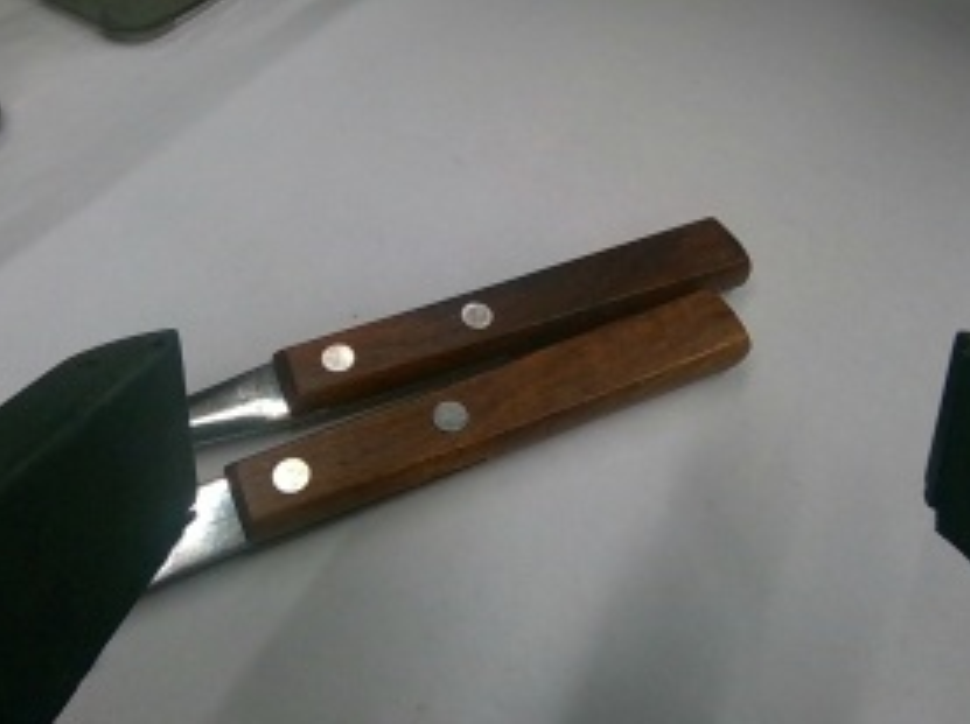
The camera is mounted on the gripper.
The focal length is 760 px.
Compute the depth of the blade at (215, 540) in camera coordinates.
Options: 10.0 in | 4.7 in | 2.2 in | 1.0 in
4.7 in
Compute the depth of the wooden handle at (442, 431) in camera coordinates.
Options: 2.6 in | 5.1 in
5.1 in
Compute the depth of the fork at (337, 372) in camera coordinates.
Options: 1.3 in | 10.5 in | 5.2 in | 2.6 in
5.2 in
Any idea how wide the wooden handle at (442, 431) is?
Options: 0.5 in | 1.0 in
0.5 in
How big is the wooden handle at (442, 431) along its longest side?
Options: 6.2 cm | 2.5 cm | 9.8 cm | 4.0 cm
9.8 cm
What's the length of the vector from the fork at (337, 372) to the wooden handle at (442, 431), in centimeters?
2.1 cm.
